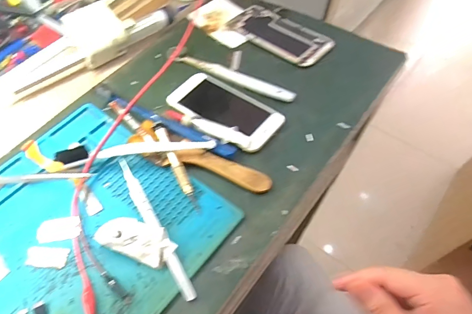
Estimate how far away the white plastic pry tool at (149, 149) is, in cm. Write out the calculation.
Edge pixels: (98, 152), (216, 142)
Real size across the view: about 13.2 cm
Size in the image = sqrt((216 - 98)^2 + (152 - 142)^2) = 118 px
Focal length: about 340 px
Distance from the camera = focal length * real size / size in the image = 340 * 13.2 / 118 = 38.0 cm
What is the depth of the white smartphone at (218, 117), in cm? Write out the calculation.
Edge pixels: (177, 88), (271, 138)
Real size across the view: about 12.9 cm
Size in the image = sqrt((271 - 177)^2 + (138 - 88)^2) = 106 px
Distance from the camera = focal length * real size / size in the image = 340 * 12.9 / 106 = 41.4 cm
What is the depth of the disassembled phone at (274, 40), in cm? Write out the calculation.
Edge pixels: (237, 15), (323, 57)
Real size across the view: about 13.9 cm
Size in the image = sqrt((323 - 237)^2 + (57 - 15)^2) = 96 px
Distance from the camera = focal length * real size / size in the image = 340 * 13.9 / 96 = 49.2 cm
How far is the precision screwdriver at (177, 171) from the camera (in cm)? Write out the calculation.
Edge pixels: (157, 123), (196, 208)
Real size across the view: about 10.0 cm
Size in the image = sqrt((196 - 157)^2 + (208 - 123)^2) = 94 px
Distance from the camera = focal length * real size / size in the image = 340 * 10.0 / 94 = 36.2 cm
